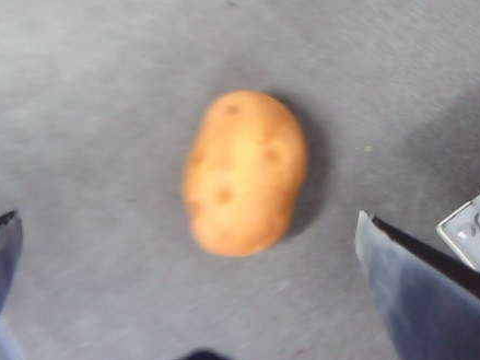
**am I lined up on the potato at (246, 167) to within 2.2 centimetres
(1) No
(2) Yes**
1

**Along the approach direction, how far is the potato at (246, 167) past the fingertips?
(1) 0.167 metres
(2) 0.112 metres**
2

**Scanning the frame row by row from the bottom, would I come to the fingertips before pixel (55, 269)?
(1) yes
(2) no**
2

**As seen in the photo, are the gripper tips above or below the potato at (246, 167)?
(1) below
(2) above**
1

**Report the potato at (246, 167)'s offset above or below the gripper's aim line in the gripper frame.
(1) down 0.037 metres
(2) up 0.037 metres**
1

